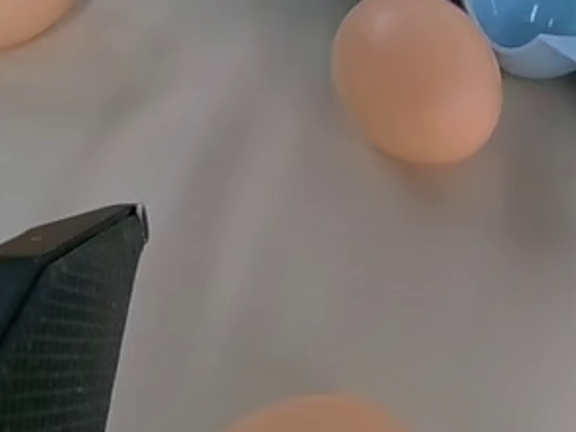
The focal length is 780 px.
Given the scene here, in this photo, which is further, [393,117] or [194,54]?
[194,54]

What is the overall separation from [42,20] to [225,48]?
5.4 cm

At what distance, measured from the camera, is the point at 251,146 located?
8.59 inches

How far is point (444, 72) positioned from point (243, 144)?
2.38 inches

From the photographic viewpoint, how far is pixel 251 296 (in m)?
0.190

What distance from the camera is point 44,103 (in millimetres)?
232

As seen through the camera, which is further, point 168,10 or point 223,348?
point 168,10

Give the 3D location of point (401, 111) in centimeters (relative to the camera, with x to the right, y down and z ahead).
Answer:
(2.9, -2.7, 19.6)

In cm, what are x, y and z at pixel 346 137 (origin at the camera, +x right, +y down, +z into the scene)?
(1.7, -2.3, 21.8)

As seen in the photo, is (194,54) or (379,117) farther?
(194,54)

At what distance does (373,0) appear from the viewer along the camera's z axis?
20.6 centimetres

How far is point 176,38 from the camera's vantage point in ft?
0.810

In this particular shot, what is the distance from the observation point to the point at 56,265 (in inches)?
3.08

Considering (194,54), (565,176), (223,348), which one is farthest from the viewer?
(194,54)

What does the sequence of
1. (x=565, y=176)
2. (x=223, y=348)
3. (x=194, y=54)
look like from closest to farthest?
1. (x=223, y=348)
2. (x=565, y=176)
3. (x=194, y=54)

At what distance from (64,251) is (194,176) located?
132mm

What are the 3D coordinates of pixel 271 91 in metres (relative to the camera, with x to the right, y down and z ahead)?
(-0.005, -0.037, 0.230)

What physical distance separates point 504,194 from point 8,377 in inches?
6.24

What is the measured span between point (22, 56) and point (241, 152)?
0.260 ft

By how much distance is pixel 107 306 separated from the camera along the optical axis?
0.094 m

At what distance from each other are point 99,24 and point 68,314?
18.9 cm

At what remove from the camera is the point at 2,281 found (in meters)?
0.075

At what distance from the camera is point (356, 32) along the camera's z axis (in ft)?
0.666
